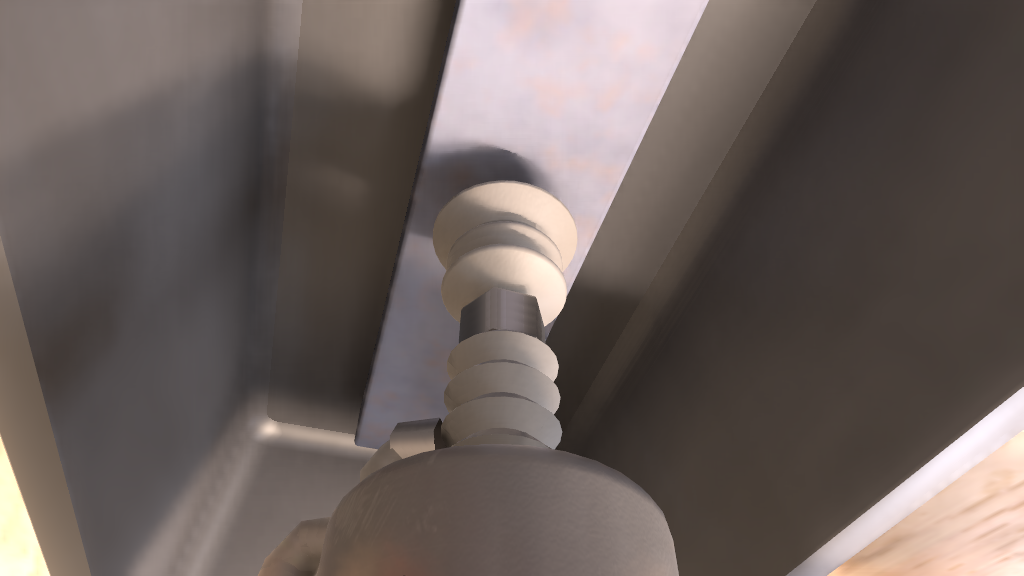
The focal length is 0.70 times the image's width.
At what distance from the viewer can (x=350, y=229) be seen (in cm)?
15.8

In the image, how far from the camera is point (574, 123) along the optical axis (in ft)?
0.40

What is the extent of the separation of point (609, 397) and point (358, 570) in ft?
0.44

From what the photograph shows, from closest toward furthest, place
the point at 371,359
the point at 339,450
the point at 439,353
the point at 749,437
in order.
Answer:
the point at 749,437
the point at 439,353
the point at 371,359
the point at 339,450

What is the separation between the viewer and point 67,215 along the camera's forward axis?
82 mm

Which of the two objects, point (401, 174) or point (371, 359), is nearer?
point (401, 174)

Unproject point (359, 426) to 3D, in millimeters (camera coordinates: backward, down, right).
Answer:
(-183, 35, -39)

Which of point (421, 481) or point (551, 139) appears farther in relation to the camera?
point (551, 139)

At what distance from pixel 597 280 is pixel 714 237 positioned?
0.095 feet

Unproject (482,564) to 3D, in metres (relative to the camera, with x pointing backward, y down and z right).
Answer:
(-0.062, 0.024, -0.003)

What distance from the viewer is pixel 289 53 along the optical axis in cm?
12.9

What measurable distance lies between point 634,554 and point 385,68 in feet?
0.32

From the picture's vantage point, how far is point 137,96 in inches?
3.49

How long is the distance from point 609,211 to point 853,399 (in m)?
0.06

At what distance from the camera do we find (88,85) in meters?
0.08

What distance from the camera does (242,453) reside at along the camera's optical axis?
0.20 meters

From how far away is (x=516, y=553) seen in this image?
63 millimetres

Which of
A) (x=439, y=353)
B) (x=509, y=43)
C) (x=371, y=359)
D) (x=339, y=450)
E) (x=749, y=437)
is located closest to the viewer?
(x=509, y=43)

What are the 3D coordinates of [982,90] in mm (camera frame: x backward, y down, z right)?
(-96, -26, 63)

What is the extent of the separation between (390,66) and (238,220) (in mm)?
43

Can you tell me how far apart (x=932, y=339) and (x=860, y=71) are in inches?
1.83

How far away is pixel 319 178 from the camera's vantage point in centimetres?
14.9

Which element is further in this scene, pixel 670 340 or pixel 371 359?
pixel 371 359
